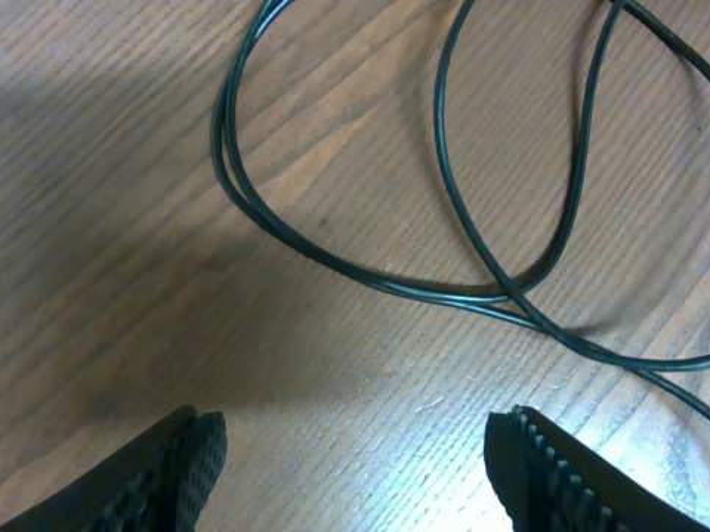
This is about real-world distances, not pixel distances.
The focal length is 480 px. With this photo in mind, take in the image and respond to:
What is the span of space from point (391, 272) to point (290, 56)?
0.118 meters

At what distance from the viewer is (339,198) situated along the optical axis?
0.222 m

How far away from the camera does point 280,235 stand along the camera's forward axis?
21.6cm

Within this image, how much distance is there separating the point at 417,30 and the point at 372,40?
24 mm

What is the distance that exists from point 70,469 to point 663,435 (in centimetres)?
25.2

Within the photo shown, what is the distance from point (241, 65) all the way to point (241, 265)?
9.7 centimetres

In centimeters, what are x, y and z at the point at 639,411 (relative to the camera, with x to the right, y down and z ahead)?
(12.4, 6.3, 20.7)

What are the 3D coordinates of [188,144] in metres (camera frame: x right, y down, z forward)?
(-0.078, -0.057, 0.226)

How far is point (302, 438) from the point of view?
0.202 meters

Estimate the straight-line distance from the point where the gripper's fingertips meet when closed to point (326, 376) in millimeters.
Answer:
113

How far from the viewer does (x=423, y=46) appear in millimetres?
238

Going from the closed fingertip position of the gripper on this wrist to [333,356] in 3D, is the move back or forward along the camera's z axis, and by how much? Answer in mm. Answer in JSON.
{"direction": "forward", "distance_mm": 113}

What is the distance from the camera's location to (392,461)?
20.1 cm

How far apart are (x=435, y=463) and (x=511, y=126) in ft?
0.521

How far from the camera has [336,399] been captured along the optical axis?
20.5 centimetres

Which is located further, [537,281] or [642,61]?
[642,61]

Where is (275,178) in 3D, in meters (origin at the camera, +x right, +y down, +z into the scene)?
(-0.037, -0.041, 0.223)

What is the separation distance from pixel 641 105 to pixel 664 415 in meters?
0.147

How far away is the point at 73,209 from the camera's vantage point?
0.717 ft

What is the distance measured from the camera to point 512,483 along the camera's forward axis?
0.094 metres

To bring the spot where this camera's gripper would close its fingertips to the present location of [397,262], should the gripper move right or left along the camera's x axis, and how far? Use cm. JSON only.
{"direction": "right", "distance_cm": 1.9}

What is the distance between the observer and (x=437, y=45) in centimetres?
23.8

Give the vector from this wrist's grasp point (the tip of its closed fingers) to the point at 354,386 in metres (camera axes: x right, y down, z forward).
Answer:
(0.000, 0.018, 0.111)

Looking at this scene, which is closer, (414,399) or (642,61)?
(414,399)
